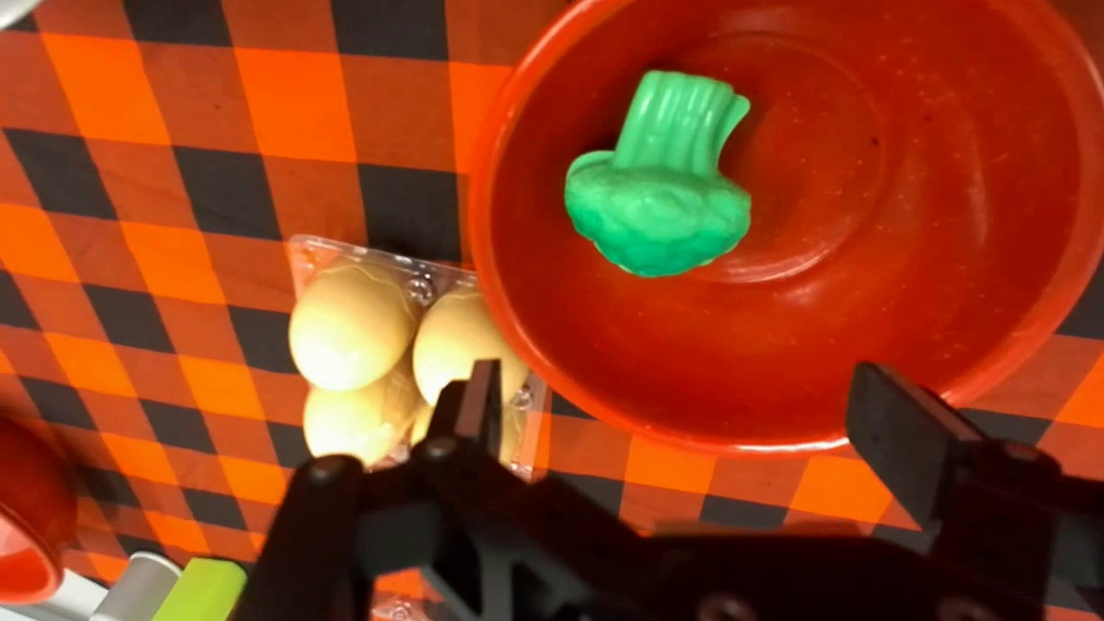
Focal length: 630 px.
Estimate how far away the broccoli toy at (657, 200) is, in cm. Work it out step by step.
True span ~ 6.2 cm
Edge pixels: (608, 260), (742, 97)
Span in pixels = sqrt((742 - 608)**2 + (260 - 97)**2) = 211 px
Depth = focal length * true span / span in pixels = 630 * 6.2 / 211 = 18.5 cm
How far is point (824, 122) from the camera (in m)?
0.198
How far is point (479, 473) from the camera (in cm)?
10.8
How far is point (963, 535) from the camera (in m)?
0.089
